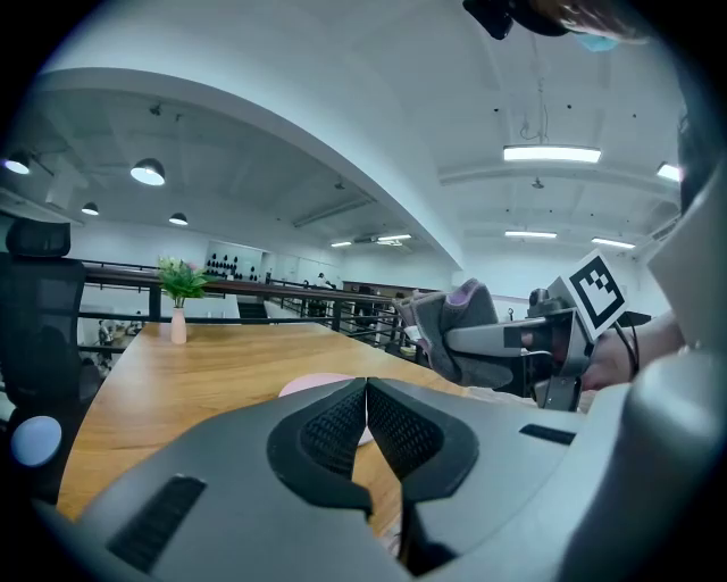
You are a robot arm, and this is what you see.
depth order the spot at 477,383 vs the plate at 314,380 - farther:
The plate at 314,380.
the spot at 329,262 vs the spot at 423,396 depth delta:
5.86 metres.
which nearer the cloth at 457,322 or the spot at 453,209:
The cloth at 457,322.
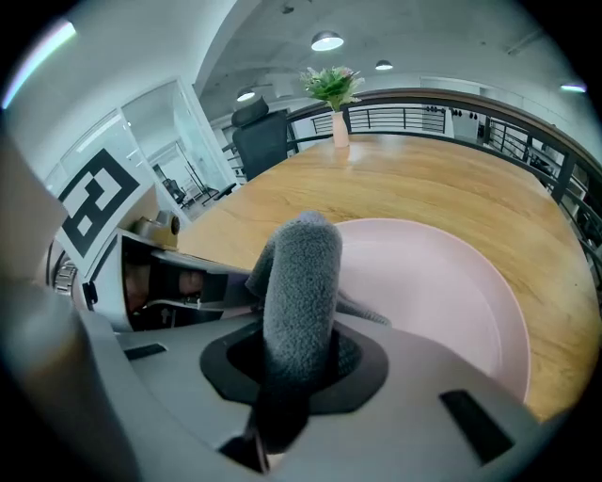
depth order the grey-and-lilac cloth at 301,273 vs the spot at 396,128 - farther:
The spot at 396,128.
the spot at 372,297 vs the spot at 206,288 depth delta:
0.04 metres.
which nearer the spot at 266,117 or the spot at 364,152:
The spot at 364,152.
